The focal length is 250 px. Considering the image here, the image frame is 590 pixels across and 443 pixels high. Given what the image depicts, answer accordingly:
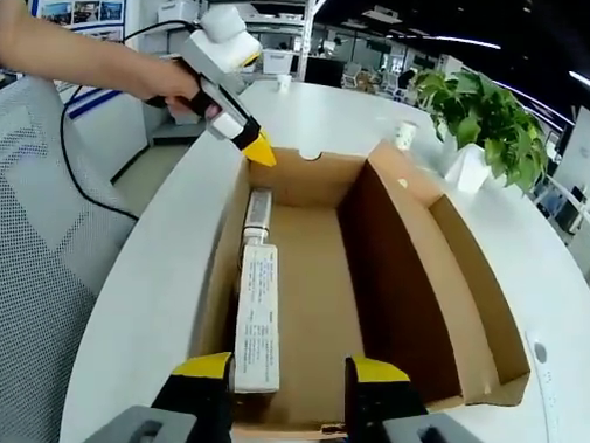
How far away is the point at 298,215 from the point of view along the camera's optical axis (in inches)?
13.20

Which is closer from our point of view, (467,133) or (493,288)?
(493,288)

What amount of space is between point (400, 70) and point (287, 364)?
668.2 centimetres

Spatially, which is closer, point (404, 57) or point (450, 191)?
point (450, 191)

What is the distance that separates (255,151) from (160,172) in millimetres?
1851

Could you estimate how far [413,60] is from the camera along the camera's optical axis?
468.8 cm

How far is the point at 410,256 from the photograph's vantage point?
0.190 m

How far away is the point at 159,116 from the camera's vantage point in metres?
2.142

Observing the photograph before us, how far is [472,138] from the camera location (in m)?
0.372

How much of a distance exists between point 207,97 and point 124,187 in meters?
1.833

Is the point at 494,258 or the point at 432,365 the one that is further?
the point at 494,258

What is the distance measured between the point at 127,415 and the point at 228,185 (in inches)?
14.16

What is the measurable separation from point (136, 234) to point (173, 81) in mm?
196

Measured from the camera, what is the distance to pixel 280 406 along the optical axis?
15.5 centimetres

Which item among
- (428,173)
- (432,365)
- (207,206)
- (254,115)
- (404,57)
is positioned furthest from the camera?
(404,57)

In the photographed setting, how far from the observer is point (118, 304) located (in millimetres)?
199

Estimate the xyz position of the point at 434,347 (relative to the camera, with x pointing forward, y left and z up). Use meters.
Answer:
(0.135, -0.097, -0.084)

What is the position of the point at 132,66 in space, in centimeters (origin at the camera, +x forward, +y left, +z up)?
(17.9, 16.6, 16.8)

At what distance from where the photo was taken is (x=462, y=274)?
10.39 inches

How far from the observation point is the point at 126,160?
5.764ft

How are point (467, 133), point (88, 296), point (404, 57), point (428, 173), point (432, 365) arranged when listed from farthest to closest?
point (404, 57)
point (428, 173)
point (467, 133)
point (88, 296)
point (432, 365)

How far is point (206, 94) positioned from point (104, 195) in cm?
18.3

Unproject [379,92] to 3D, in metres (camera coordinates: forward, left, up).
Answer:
(4.701, -1.844, 2.857)
